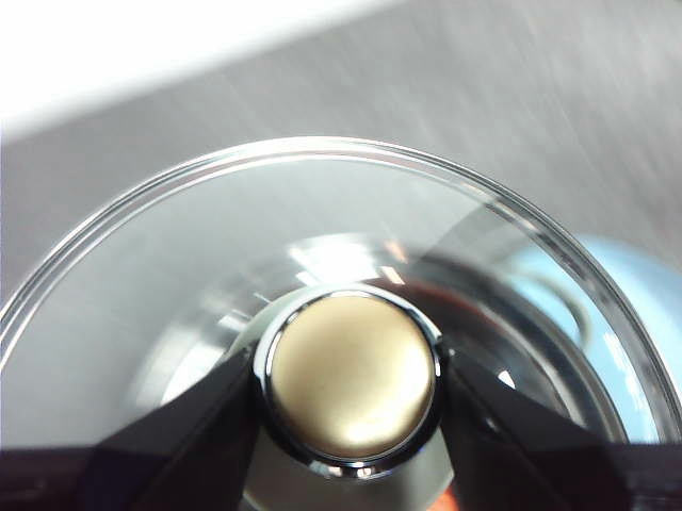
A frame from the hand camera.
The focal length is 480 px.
Query: is the surface at (233, 132) nearer to camera compared to the surface at (192, 434)
Result: no
Query: quick check: the surface at (97, 427) or the surface at (263, 127) closer to cam?
Result: the surface at (97, 427)
Query: Give me the depth of the surface at (348, 214). [millimetres]
Result: 499 mm
Query: Say the depth of the surface at (343, 85). [millimetres]
Result: 657 mm
Query: Between the surface at (192, 434) and the surface at (263, 127), what's the distance in millimetres?
Result: 559 mm
Query: Distance from the surface at (81, 22) to the surface at (348, 214) in millimetres?
Result: 358 mm
Query: Range to the surface at (81, 22) in millimetres?
Result: 525 mm
